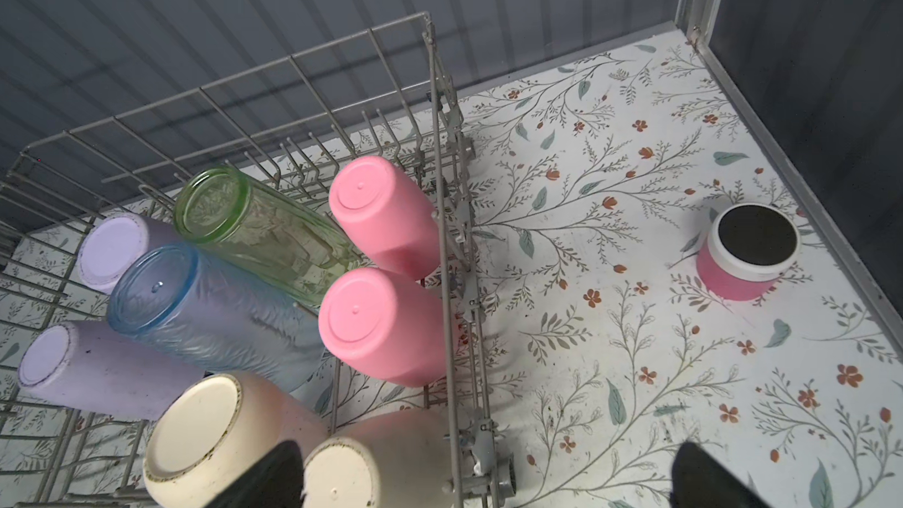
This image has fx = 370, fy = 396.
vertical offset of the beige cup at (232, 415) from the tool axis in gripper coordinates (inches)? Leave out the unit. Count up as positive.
-4.6
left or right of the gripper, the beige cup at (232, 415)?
left
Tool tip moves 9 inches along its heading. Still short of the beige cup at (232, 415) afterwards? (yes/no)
no
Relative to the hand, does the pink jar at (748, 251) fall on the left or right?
right
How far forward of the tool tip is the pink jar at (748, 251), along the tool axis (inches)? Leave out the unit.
7.7
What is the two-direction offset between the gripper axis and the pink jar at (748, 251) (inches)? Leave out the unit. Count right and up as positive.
[8.2, -1.8]
